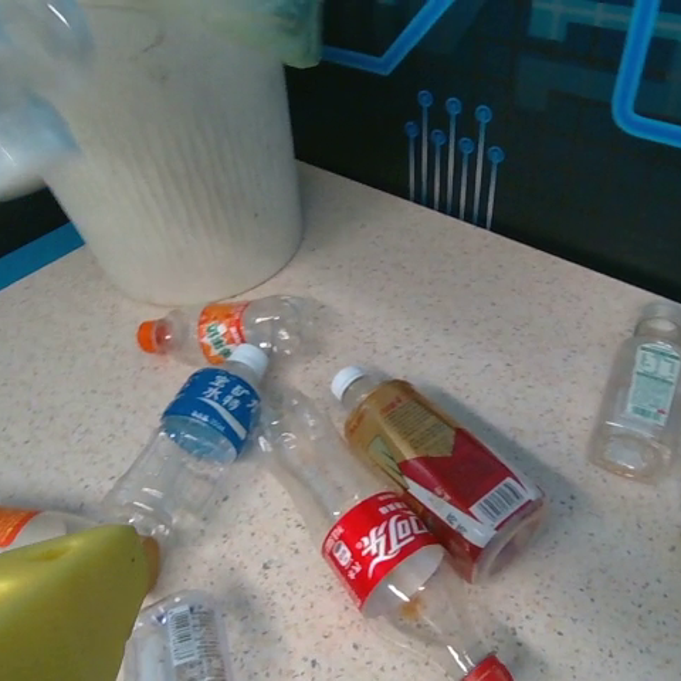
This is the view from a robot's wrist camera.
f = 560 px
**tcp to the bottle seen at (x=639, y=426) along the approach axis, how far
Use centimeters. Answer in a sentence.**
Depth-wise, along the approach, the bottle seen at (x=639, y=426) lies in front of the fingers by 24.6 cm.

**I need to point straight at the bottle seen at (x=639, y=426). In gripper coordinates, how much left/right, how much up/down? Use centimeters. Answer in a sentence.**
The in-plane displacement from the gripper axis to the bottle seen at (x=639, y=426) amounts to 15.4 cm to the right and 14.3 cm down.

